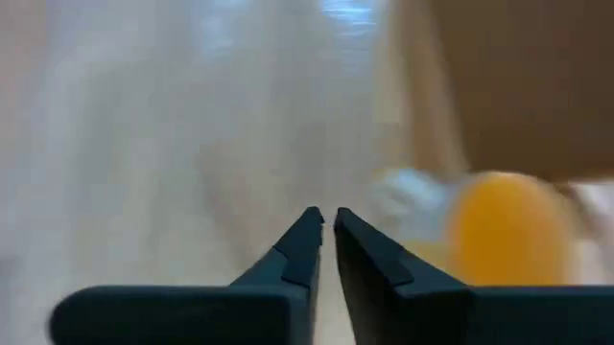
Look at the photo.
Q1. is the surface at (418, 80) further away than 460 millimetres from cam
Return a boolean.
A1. False

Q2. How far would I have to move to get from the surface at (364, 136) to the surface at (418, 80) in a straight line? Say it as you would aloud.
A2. Seventy-seven millimetres.

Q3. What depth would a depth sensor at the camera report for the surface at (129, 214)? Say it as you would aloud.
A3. Two hundred eighteen millimetres.

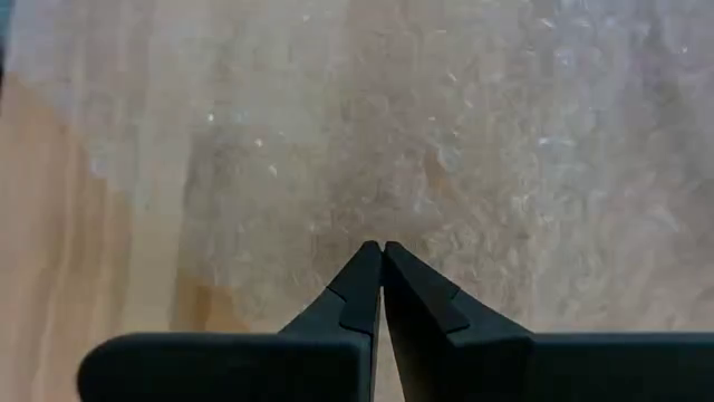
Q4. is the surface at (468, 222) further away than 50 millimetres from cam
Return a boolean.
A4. True

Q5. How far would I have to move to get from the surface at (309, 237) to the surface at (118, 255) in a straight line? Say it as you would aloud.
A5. Sixty millimetres.

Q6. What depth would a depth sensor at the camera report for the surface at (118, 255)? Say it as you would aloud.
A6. One hundred twelve millimetres.

